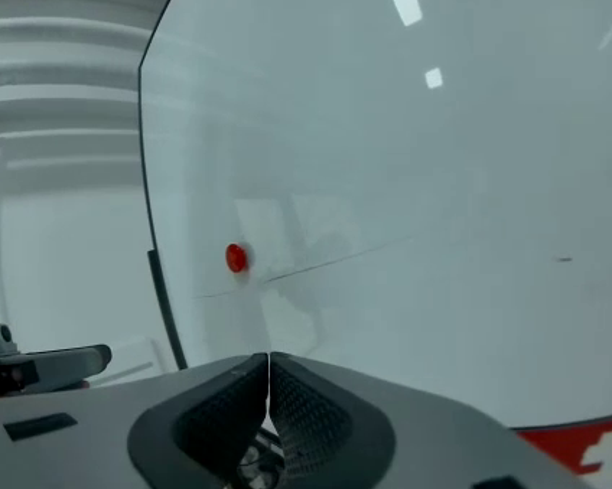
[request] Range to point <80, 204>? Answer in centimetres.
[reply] 66.0
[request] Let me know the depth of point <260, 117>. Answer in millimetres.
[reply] 175
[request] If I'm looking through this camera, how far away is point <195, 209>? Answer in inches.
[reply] 10.6
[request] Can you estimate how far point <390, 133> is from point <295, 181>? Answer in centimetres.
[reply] 7.6
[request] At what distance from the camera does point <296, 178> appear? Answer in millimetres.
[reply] 164
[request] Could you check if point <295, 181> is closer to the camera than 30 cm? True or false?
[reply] True
